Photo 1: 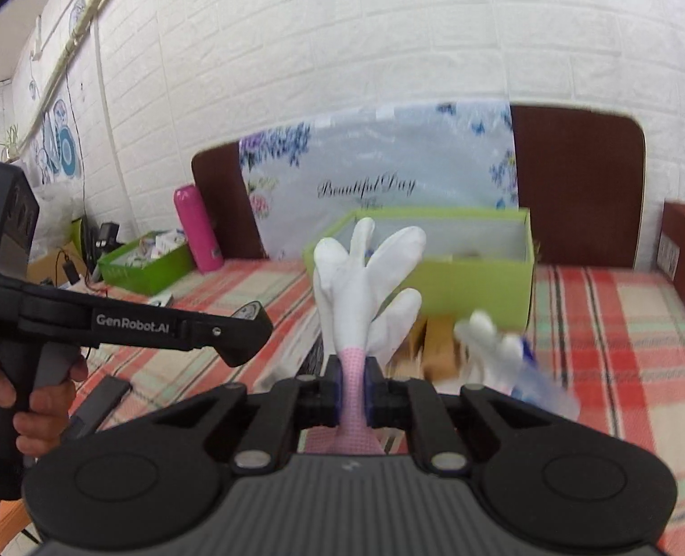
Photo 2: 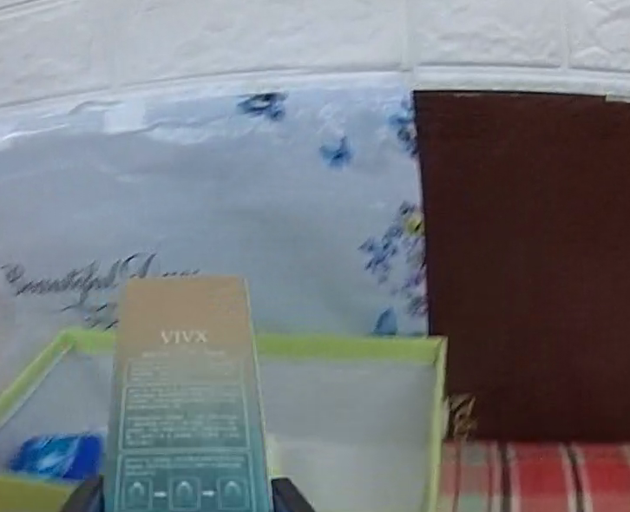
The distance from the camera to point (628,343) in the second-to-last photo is 265 millimeters.
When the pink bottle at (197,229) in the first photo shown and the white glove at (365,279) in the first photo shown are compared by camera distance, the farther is the pink bottle.
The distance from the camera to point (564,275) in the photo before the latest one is 402 millimeters.
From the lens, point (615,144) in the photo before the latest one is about 320 millimeters away.
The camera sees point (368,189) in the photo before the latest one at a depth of 521 millimeters.
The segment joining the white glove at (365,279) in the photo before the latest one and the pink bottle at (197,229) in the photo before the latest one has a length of 596 millimeters.
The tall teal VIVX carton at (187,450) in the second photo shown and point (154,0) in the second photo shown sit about 347 millimeters from each other.
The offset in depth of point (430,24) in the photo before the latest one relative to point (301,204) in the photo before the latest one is -216 millimeters.
